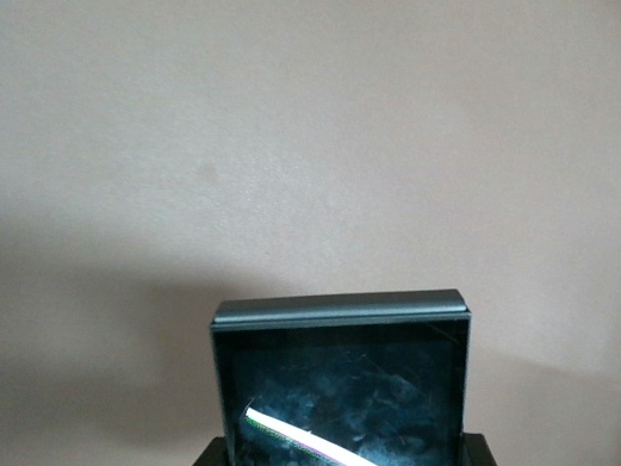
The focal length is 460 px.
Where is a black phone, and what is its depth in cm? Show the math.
Pixel: (342, 387)
Edges: (224, 426), (463, 411)
Size in the image = √((463 − 224)² + (426 − 411)²) = 239 px
Physical size ≈ 7.2 cm
Depth = focal length × physical size / size in the image = 460 × 7.2 / 239 = 13.9 cm
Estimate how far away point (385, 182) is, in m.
0.265
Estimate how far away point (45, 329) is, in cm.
19.8
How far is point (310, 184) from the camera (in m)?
0.245
